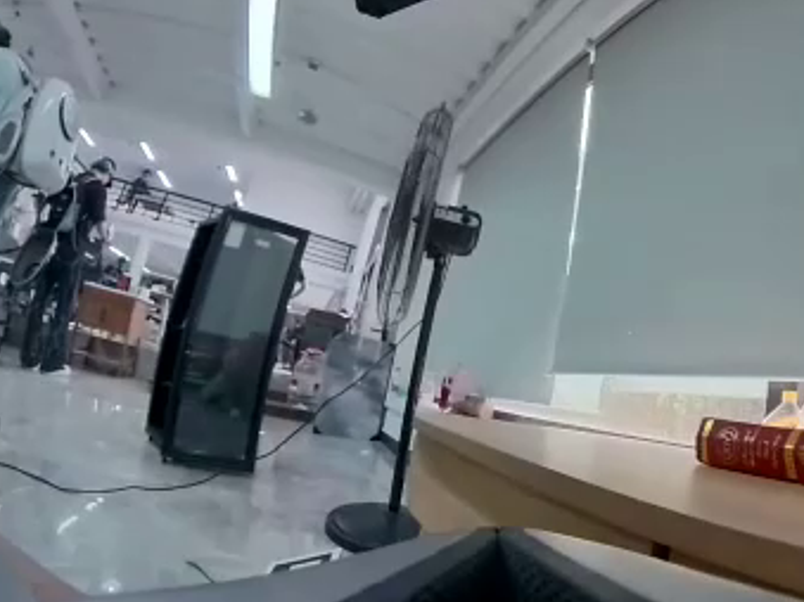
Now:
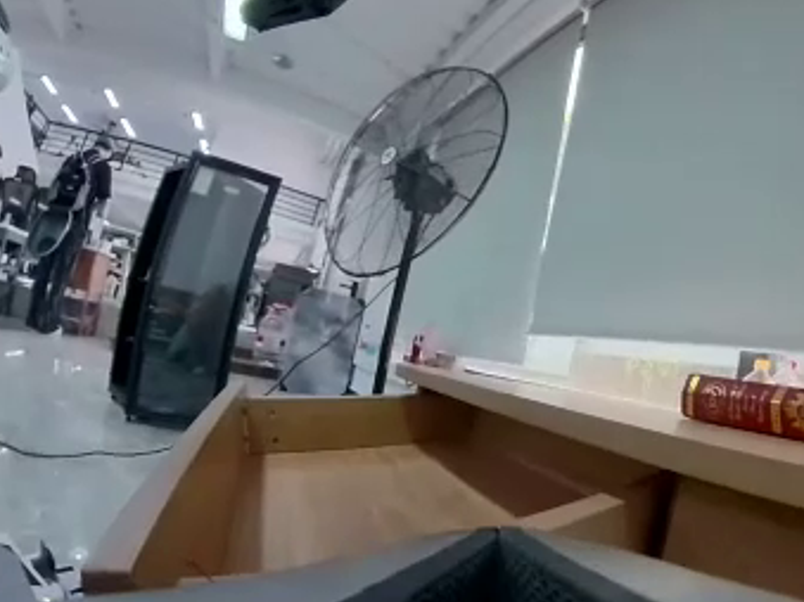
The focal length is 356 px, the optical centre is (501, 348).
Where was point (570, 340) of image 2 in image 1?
[597, 377]
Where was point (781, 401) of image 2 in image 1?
[794, 446]
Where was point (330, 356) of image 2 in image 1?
[362, 398]
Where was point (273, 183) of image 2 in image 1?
[303, 236]
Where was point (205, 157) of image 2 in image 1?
[237, 212]
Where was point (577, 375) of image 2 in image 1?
[607, 413]
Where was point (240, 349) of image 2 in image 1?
[275, 392]
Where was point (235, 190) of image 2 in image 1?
[266, 243]
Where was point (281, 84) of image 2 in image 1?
[307, 138]
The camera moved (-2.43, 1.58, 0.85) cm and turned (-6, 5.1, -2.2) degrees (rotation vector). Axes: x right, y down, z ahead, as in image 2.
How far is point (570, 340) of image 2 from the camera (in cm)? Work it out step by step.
Match in image 1: (597, 377)
Lens distortion: small
Corrected for the turn = (597, 377) rotated by (6, -5.1, 2.2) degrees = (563, 342)
Parallax in x = 563 - 570 = -7 px, too small to triangulate
Depth: about 125.0 cm
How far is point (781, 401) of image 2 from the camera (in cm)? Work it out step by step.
Match in image 1: (794, 446)
Lens distortion: too large to triangulate
Depth: about 25.5 cm
